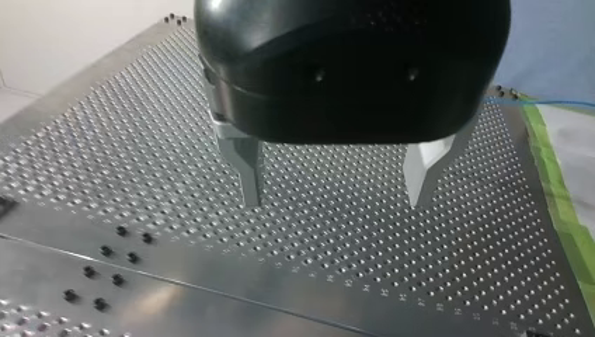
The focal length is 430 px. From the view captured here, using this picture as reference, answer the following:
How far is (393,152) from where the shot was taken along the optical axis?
0.686 m

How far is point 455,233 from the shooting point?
1.816 ft

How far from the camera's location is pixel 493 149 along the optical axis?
74.0 cm

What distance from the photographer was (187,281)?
0.435 m

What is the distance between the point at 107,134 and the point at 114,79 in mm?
170

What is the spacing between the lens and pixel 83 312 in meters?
0.392

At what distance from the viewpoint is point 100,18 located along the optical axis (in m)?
1.559

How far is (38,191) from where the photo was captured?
1.645 ft

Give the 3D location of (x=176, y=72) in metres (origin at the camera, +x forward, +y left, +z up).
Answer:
(0.791, 0.234, 0.203)

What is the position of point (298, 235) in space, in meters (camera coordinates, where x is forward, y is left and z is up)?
(0.510, 0.005, -0.064)

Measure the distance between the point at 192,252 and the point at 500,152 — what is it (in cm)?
55.0

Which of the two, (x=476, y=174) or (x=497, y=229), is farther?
(x=476, y=174)

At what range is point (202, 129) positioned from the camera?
25.84 inches

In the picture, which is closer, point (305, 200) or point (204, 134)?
point (305, 200)

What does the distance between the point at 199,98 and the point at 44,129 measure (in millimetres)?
236

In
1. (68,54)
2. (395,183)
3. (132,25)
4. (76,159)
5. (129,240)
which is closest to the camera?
(129,240)

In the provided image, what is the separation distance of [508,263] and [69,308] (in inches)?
19.22

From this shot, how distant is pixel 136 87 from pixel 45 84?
1350mm

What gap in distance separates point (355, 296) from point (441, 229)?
0.173 metres

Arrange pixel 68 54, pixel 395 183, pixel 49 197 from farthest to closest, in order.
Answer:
pixel 68 54 → pixel 395 183 → pixel 49 197

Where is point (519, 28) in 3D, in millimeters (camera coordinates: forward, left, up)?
(1188, -604, 425)

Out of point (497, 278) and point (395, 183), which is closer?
point (497, 278)

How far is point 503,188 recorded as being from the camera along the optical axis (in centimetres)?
65.2
